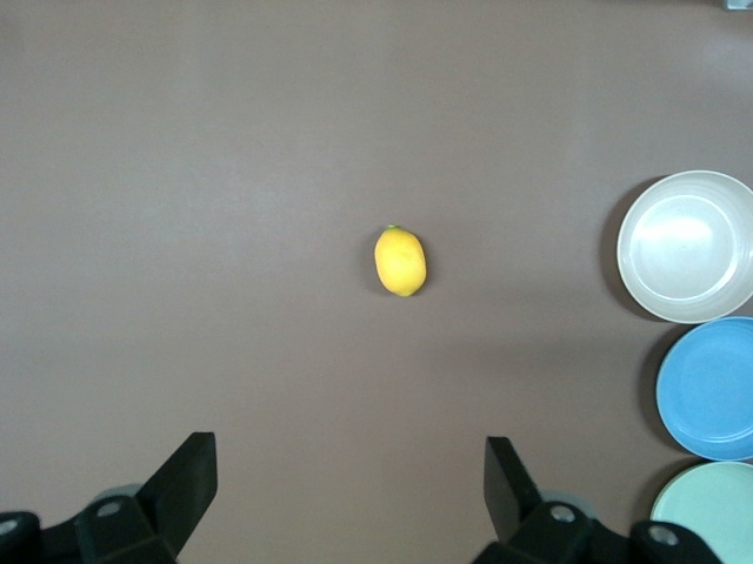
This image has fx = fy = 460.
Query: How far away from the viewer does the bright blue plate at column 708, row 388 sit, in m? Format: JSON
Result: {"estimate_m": 0.614}
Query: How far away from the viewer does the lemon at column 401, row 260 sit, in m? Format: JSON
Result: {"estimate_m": 0.560}
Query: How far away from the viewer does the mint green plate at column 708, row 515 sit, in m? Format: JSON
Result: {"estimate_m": 0.629}
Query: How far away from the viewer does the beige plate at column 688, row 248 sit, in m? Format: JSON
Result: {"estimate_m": 0.595}
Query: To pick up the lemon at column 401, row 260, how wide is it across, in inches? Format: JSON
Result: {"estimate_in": 2.4}
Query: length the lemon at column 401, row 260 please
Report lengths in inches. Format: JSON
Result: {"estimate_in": 3.6}
